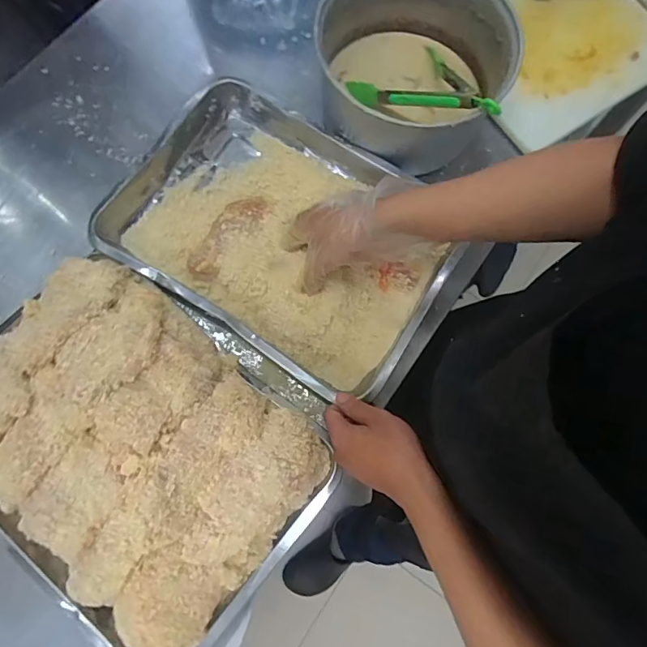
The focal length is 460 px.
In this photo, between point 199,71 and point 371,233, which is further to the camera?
point 199,71

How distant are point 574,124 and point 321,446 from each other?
0.577m

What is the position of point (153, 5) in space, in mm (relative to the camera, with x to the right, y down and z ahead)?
(-243, -455, 650)

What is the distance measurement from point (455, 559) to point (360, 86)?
0.546m

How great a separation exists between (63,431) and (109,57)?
20.24 inches

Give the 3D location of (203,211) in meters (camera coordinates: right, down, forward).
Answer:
(-0.151, -0.141, 0.571)

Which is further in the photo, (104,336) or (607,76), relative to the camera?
(607,76)

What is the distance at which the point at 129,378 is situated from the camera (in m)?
0.432

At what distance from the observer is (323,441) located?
0.477m

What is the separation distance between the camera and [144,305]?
45.6 cm

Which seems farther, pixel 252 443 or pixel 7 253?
pixel 7 253

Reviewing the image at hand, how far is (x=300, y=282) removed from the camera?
51.5cm

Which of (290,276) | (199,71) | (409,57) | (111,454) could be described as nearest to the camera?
(111,454)

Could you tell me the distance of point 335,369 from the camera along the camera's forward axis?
1.693ft

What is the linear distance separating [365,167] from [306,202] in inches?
3.31

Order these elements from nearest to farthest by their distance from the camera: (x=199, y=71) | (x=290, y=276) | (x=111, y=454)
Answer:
(x=111, y=454) < (x=290, y=276) < (x=199, y=71)

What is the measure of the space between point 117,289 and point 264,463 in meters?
0.232

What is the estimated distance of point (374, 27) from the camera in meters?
0.631

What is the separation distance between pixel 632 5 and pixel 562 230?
532 millimetres

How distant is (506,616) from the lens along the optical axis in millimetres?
313

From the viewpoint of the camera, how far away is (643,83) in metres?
0.661

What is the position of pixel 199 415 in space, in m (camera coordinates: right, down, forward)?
(-0.118, 0.087, 0.431)

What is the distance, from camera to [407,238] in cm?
43.5
